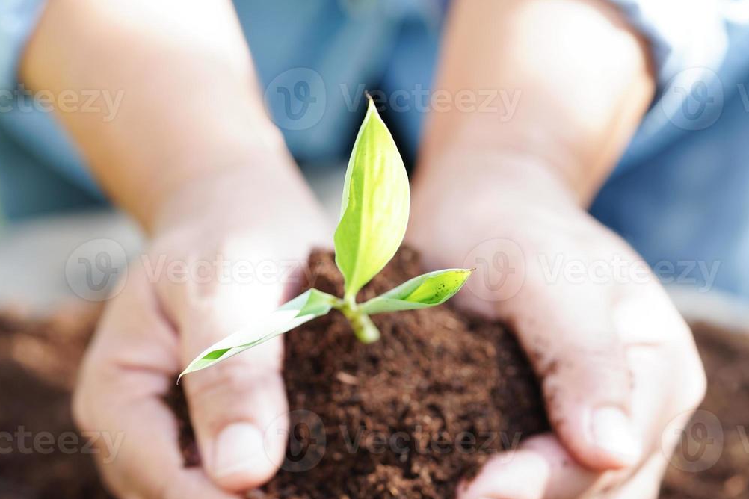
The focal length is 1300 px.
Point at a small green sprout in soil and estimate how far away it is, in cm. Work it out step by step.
Pixel: (356, 254)
Edges: (181, 376), (407, 175)
Apparent size = √((407 − 181)² + (376 − 175)²) = 302 px
Physical size ≈ 9.0 cm
Depth = focal length × physical size ÷ apparent size = 1300 × 9.0 ÷ 302 = 38.7 cm
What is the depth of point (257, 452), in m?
0.403
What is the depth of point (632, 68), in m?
0.521
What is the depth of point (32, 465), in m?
0.576
